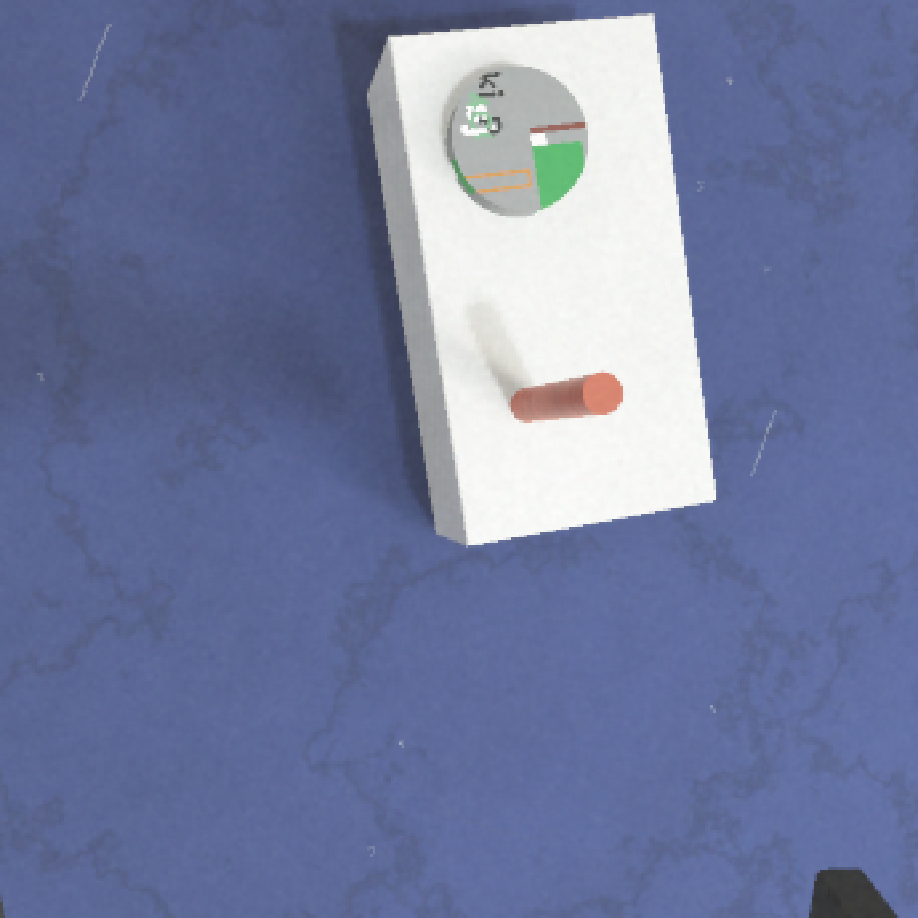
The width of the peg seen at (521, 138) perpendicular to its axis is 3.6 cm.
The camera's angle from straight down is 14°.
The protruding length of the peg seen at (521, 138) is 0.7 cm.
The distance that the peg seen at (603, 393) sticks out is 5.2 cm.
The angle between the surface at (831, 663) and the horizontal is 0°.
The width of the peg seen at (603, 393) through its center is 0.9 cm.
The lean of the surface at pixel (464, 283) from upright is 90°.
